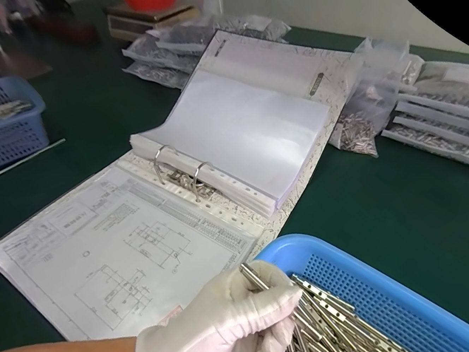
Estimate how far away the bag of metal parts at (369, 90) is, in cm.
45.8
